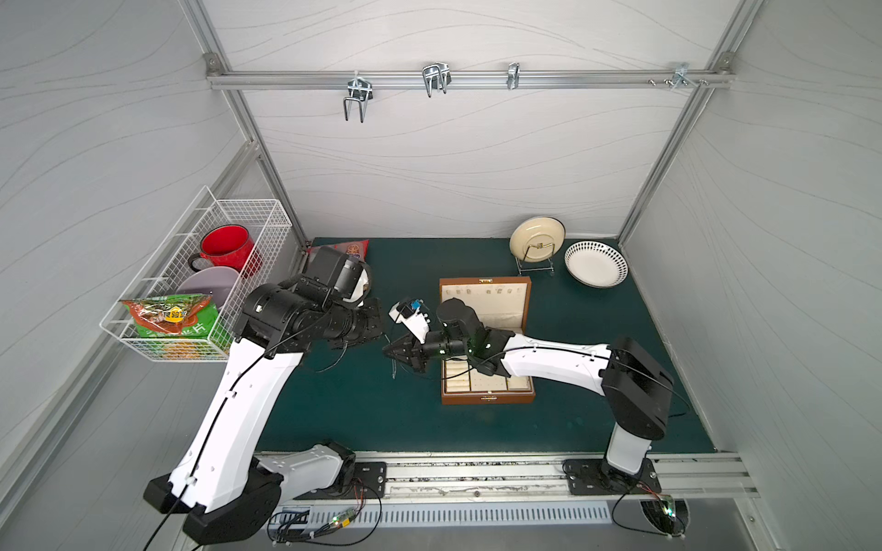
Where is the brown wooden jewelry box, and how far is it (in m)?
(509, 300), 0.889 m
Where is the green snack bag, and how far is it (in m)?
(183, 315), 0.553 m
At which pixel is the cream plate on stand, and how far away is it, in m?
(539, 239), 1.032 m
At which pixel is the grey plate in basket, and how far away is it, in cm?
(215, 285), 63.2 cm
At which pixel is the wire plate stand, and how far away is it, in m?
(538, 257), 1.084 m
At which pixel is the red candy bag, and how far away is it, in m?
(358, 249), 1.142 m
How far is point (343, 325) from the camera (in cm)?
48.3
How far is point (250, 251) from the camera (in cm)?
65.7
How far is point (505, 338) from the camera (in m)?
0.63
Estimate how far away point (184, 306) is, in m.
0.56
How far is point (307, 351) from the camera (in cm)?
41.2
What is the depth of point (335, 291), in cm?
45.6
